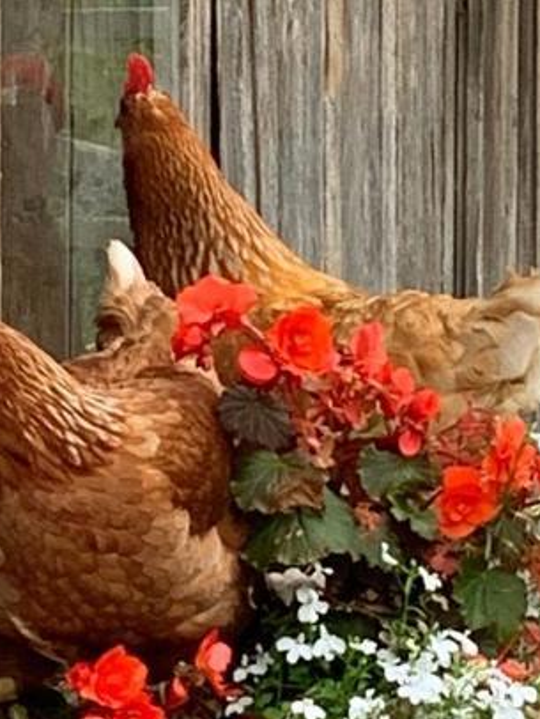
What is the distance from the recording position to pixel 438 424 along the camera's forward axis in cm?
320

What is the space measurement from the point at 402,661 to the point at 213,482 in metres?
0.30

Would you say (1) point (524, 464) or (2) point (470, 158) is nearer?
(1) point (524, 464)

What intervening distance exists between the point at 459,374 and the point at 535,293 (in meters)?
0.13

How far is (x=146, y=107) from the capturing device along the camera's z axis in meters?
3.30

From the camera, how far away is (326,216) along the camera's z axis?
3.93 m

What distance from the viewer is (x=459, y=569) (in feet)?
10.2

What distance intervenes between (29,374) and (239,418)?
0.30 m

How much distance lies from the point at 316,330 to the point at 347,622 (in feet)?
1.10

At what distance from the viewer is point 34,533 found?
109 inches

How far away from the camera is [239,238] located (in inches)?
133

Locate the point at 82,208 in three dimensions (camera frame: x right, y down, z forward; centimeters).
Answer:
(-23, -18, 343)

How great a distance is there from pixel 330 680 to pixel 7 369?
525 millimetres

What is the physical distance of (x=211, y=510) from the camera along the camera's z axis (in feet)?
9.62

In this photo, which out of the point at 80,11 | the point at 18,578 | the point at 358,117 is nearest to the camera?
the point at 18,578

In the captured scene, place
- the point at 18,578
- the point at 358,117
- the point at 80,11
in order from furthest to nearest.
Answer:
the point at 358,117, the point at 80,11, the point at 18,578

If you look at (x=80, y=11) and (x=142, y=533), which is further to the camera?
(x=80, y=11)

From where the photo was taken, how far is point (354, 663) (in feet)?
9.84

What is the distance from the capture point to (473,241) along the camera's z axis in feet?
14.8

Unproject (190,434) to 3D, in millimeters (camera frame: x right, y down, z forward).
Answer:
(-83, 78, 2915)

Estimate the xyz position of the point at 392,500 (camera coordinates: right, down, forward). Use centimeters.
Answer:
(13, 15, 306)

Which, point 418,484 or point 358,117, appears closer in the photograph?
point 418,484

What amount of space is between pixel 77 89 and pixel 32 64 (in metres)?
0.11
